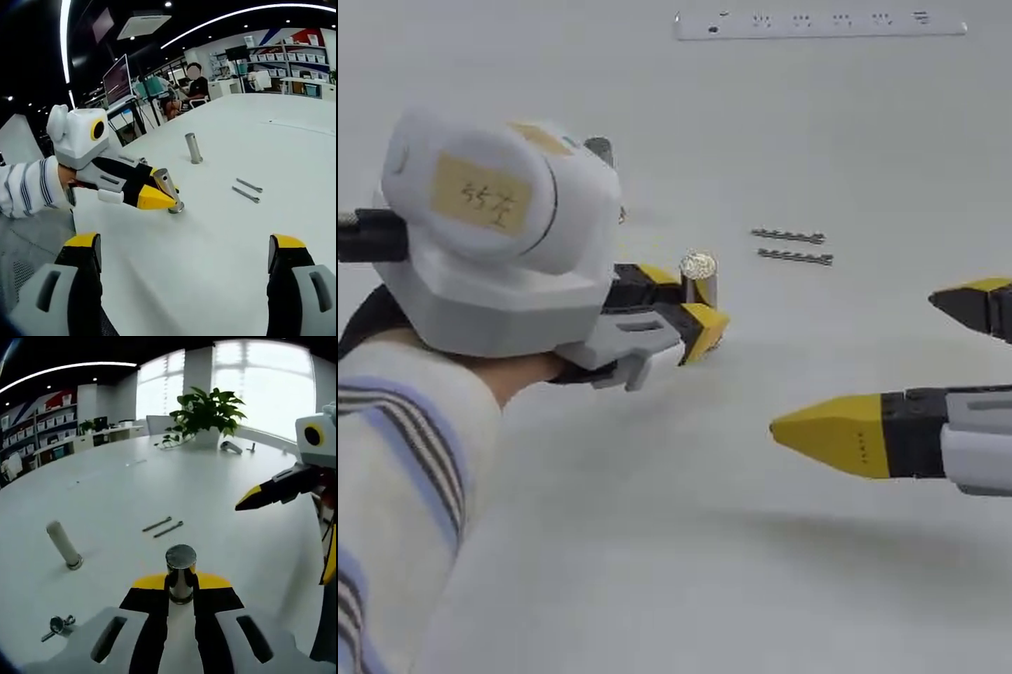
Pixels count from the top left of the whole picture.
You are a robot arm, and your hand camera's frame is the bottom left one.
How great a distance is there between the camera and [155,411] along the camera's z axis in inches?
124.31

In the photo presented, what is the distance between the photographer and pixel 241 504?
18.7cm

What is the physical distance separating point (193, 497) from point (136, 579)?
0.644ft

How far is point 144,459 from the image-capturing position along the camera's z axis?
530 millimetres

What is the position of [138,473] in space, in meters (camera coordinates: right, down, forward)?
(-0.083, -0.092, 0.407)

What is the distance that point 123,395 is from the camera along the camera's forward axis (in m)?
3.714

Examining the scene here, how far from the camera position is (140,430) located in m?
2.996

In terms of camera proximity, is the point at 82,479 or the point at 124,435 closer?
the point at 82,479

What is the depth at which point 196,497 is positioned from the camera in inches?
11.72

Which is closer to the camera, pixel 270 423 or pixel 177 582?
pixel 177 582

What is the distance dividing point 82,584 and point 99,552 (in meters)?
0.054

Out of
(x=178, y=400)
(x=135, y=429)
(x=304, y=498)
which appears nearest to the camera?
(x=304, y=498)

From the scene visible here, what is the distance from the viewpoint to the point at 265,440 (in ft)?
5.557

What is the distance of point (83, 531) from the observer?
0.691ft

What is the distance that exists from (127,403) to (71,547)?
5.003m

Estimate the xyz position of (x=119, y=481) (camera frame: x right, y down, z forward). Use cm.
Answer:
(-12.6, -6.2, 36.4)

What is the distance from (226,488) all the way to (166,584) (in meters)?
0.298
